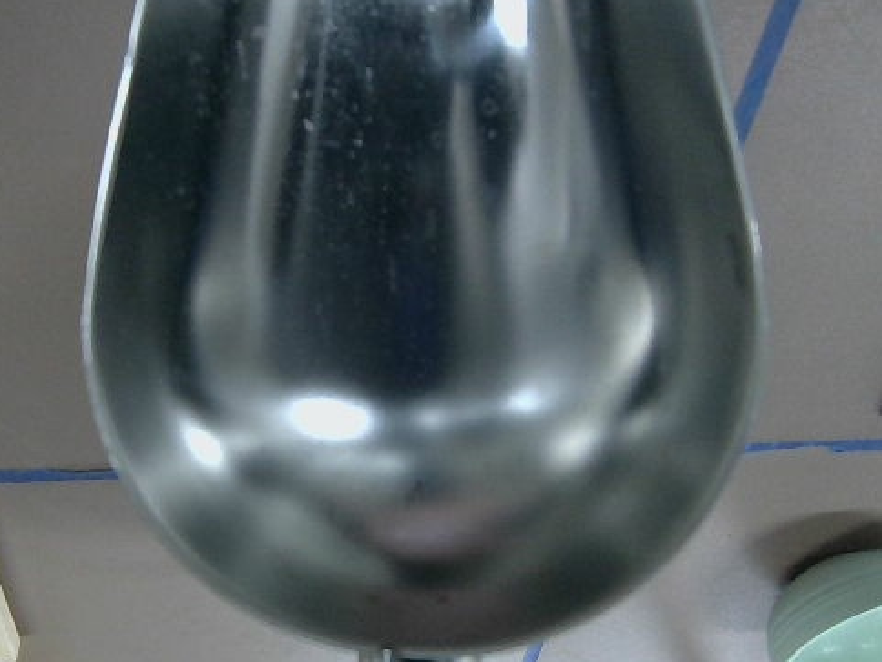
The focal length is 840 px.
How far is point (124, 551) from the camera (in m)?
0.469
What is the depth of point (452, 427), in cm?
9.4
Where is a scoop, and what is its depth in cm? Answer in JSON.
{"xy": [420, 318], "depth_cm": 9.6}
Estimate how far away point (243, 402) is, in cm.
9.5
